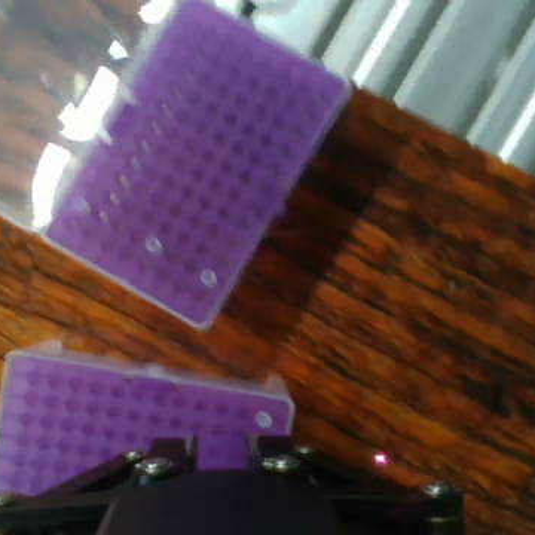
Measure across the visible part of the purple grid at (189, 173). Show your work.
Real size ≈ 11.7 cm
Edges: (125, 283), (268, 41)
Size in pixels = √((268 − 125)² + (283 − 41)²) = 281 px
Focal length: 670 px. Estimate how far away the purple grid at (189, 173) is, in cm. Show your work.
Depth = focal length × real size / size in pixels = 670 × 11.7 / 281 = 27.9 cm
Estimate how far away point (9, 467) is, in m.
0.286
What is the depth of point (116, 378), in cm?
28.6
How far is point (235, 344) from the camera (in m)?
0.327
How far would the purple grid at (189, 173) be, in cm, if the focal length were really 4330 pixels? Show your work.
Depth = focal length × real size / size in pixels = 4330 × 11.7 / 281 = 180.3 cm
